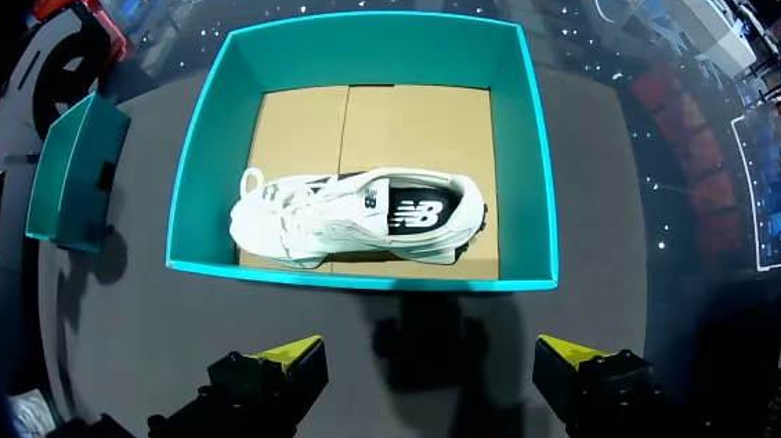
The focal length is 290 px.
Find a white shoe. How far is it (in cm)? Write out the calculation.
Location: (354, 214)
Opposite edges: (357, 173), (358, 252)
Size in pixels = sqrt((358 - 357)^2 + (252 - 173)^2) = 79 px
Physical size ≈ 7.4 cm
Depth = focal length * physical size / size in pixels = 290 * 7.4 / 79 = 27.2 cm
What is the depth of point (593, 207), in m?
0.401
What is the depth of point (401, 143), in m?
0.378
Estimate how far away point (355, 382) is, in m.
0.332
